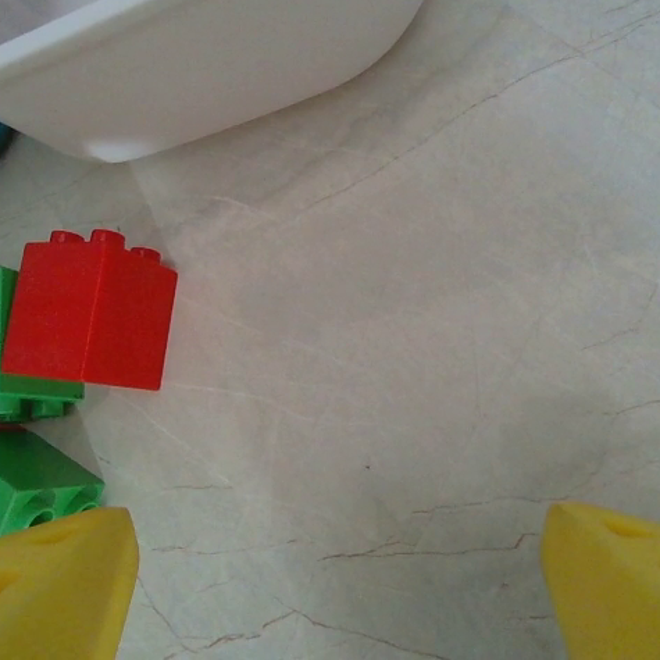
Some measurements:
Q: What lateral direction in this image must the red lego seen at (92,306) travel to become aligned with the gripper?
A: left
B: right
A: B
Q: In this wrist-camera shot, is the green brick seen at (6,482) to the right or the left of the white container seen at (114,77)?
A: right
B: left
A: B
Q: Tell me if the red lego seen at (92,306) is up or down from the green brick seen at (6,482) in this photo.
A: down
B: up
A: B
Q: To increase the distance from the white container seen at (114,77), which vertical direction in the image should the gripper take?
A: down
B: up
A: A
Q: If the gripper moves 0.18 m forward, will its fingertips overshoot the white container seen at (114,77)?
A: Yes
B: No
A: A
